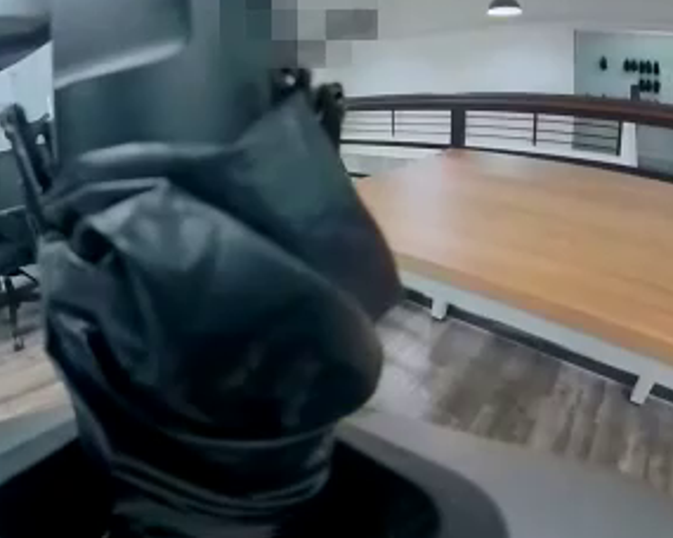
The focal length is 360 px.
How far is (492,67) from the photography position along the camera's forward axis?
5.036m

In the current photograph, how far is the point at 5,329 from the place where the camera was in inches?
59.27

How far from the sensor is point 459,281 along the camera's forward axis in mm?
564

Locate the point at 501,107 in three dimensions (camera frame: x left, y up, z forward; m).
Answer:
(-0.723, 0.641, 1.442)

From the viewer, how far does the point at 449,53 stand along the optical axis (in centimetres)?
513.7

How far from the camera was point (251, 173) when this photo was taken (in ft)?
0.203

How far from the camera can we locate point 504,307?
0.537m

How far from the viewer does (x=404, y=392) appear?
1.409 metres

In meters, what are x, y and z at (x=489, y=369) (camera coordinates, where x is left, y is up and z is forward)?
(-0.647, -0.413, 1.529)

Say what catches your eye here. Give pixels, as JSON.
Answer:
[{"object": "umbrella", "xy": [208, 340]}]

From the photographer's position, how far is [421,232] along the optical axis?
689 millimetres

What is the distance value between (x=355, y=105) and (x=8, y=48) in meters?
1.975
